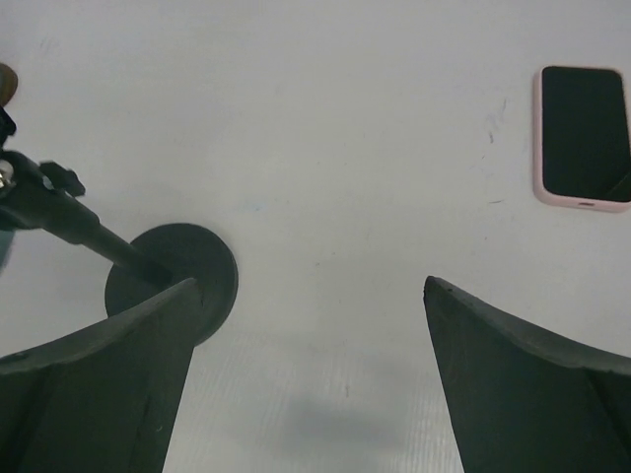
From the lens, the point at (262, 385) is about 290mm away.
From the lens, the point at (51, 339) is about 322mm away.
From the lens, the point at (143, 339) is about 100mm away.
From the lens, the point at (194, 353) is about 305mm away.
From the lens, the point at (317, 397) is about 283mm away.
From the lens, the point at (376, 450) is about 265mm away.
